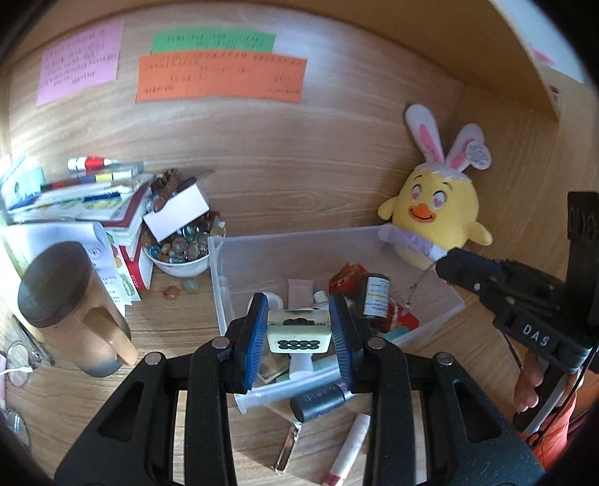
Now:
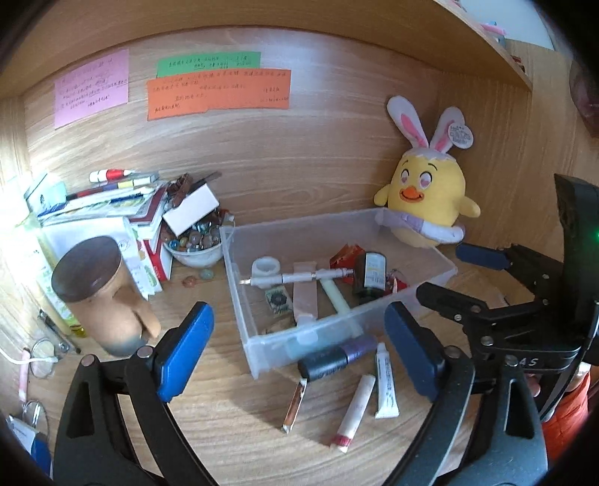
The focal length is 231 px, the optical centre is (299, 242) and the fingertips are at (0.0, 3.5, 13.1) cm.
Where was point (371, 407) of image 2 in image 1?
[366, 444]
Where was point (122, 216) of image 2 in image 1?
[93, 221]
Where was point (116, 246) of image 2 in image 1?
[86, 257]
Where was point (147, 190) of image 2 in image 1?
[125, 189]
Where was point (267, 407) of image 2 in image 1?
[256, 444]
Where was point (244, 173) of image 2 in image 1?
[241, 172]
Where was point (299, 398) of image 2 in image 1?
[293, 442]
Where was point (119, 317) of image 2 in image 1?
[90, 343]
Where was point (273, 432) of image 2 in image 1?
[262, 470]
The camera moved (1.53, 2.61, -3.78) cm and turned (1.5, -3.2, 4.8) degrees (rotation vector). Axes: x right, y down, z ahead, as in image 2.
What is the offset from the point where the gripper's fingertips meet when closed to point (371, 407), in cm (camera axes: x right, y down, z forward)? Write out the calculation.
Match in image 1: (366, 444)
Lens distortion: too large to triangulate
Estimated depth ≈ 17.3 cm
Right of the camera ≈ 7.0 cm
Down from the camera ≈ 16.1 cm
From the fingertips = (right, down, depth) - fingertips = (7.0, 16.1, 17.3) - (0.0, 3.5, 13.1) = (7.0, 12.6, 4.2) cm
Between the fingers? no
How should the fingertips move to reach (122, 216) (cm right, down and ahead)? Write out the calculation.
Match in image 1: (93, 221)
Lens distortion: too large to triangulate
Estimated depth ≈ 17.6 cm
Right of the camera ≈ -17.4 cm
Down from the camera ≈ -2.5 cm
From the fingertips = (right, down, depth) - fingertips = (-17.4, -2.5, 17.6) - (0.0, 3.5, 13.1) = (-17.4, -6.0, 4.5) cm
Between the fingers? no
